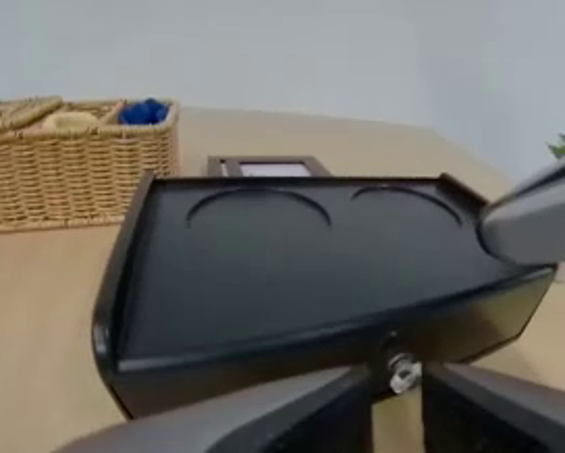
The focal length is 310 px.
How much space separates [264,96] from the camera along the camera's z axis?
30.13 inches

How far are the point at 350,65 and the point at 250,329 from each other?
2.597 feet

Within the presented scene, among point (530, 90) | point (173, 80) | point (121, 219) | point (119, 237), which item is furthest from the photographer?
point (530, 90)

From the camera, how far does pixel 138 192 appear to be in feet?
0.599

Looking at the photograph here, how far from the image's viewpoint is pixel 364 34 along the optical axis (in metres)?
0.703

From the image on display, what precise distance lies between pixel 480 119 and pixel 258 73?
72.8cm

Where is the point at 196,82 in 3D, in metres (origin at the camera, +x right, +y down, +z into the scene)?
(-0.215, -0.334, 0.727)

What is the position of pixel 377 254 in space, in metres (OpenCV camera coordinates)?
(0.051, 0.016, 0.165)

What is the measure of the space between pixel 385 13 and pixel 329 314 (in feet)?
2.727

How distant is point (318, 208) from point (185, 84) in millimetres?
664

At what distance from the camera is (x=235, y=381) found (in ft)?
0.380

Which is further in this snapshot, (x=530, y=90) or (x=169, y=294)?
(x=530, y=90)

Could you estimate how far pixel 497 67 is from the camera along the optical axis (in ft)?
2.535

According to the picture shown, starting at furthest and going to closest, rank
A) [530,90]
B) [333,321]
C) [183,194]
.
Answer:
[530,90] → [183,194] → [333,321]

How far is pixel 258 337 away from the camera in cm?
11.6

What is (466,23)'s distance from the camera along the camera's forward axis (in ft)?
2.281

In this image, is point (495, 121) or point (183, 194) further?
point (495, 121)

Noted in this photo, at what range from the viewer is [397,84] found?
2.564 ft

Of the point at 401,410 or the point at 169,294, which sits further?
the point at 401,410

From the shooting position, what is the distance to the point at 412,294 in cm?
13.8

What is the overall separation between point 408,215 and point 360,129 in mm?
549

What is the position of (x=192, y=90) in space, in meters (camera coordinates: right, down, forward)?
(-0.225, -0.316, 0.735)

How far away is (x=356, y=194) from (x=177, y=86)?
659mm
